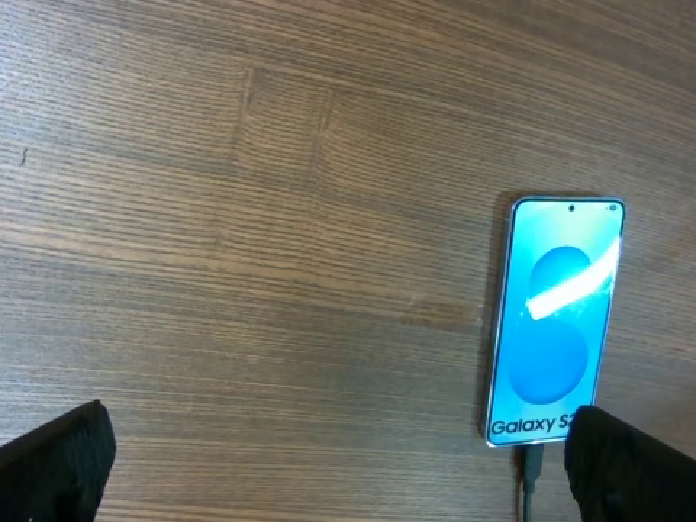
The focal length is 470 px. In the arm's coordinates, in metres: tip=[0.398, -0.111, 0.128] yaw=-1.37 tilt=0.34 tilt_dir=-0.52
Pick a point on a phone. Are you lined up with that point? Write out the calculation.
Phone: pixel (567, 229)
Spot straight below the gripper: (279, 274)
Gap right in the picture ≈ 0.153 m
Gap up in the picture ≈ 0.020 m
Picture right, in the arm's axes = (cos(yaw), sin(yaw)) = (cos(-1.37), sin(-1.37)) = (0.199, -0.980)
Picture up, in the arm's axes = (-sin(yaw), cos(yaw)) = (0.980, 0.199)
Move = gap right × picture right + gap up × picture up = 0.153 × (0.199, -0.980) + 0.020 × (0.980, 0.199) = (0.050, -0.146) m
New position = tip + move = (0.398, -0.111) + (0.050, -0.146) = (0.448, -0.257) m
Length of the move = √(0.050² + (-0.146)²) = 0.154 m
Lined up (within 0.02 m)? 0.154 ≥ 0.02, so no
